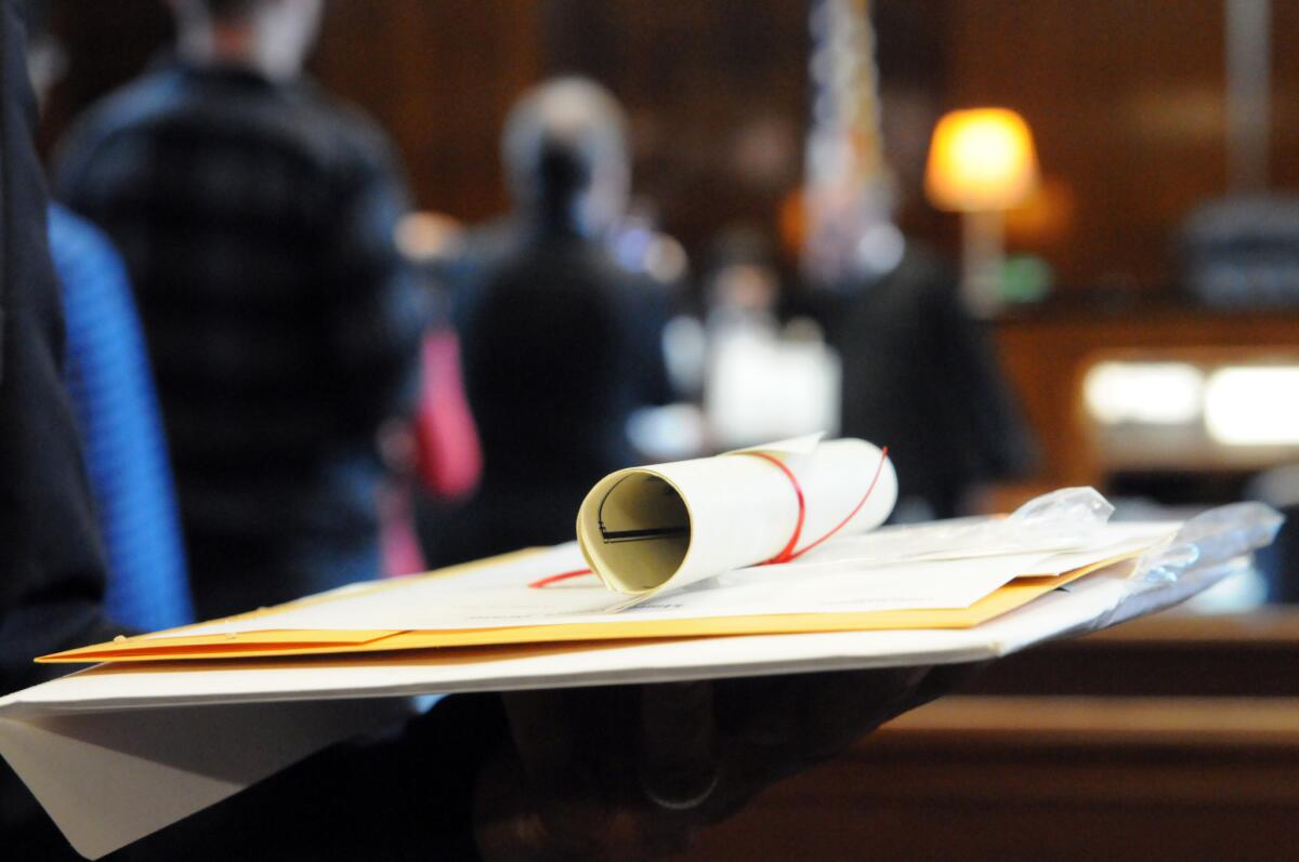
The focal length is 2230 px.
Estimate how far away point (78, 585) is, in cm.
87.2
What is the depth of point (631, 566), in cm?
85.5
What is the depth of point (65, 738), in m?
0.80
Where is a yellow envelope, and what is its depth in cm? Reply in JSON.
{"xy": [520, 637], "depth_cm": 78.9}
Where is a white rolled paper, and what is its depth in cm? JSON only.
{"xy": [727, 512], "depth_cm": 84.3}
